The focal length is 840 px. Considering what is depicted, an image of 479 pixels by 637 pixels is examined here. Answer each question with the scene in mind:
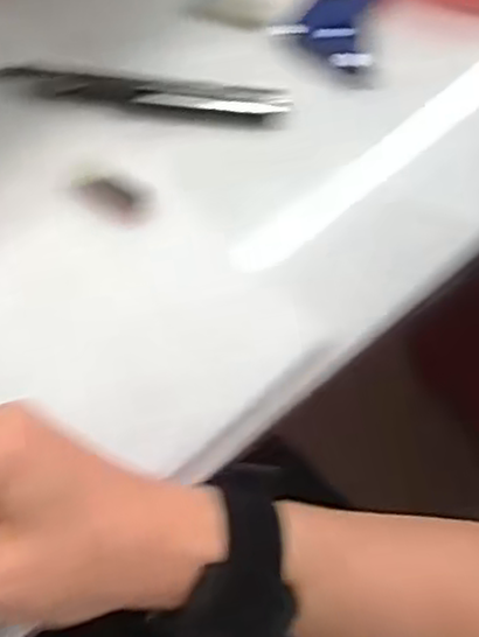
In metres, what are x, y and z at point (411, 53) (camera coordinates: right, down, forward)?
(0.083, -0.129, 0.407)

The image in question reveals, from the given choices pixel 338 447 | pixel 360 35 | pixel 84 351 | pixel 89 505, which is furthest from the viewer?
pixel 338 447

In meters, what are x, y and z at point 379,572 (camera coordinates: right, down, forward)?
(0.048, 0.088, 0.308)

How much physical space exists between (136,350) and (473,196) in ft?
0.536

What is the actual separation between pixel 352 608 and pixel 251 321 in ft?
0.390

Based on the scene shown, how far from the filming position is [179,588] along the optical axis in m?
0.283

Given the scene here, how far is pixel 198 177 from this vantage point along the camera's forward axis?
375mm

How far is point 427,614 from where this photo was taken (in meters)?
0.304

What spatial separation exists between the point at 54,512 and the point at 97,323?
0.356 ft

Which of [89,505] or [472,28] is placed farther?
[472,28]

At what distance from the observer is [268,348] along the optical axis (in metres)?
0.363

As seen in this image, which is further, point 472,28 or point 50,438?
point 472,28

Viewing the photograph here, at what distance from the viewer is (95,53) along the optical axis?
0.388 metres

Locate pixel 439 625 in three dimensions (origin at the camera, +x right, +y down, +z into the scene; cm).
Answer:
(6.7, 10.4, 30.4)

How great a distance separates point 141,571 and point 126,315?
11.9cm

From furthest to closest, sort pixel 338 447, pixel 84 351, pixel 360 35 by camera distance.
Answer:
pixel 338 447 > pixel 360 35 > pixel 84 351

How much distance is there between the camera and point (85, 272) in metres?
0.362

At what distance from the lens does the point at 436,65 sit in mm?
406

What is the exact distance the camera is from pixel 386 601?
0.308m

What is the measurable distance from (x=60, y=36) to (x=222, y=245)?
13.1 centimetres

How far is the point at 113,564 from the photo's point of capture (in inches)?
10.79

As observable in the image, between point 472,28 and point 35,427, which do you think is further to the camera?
point 472,28

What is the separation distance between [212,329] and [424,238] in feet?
0.329
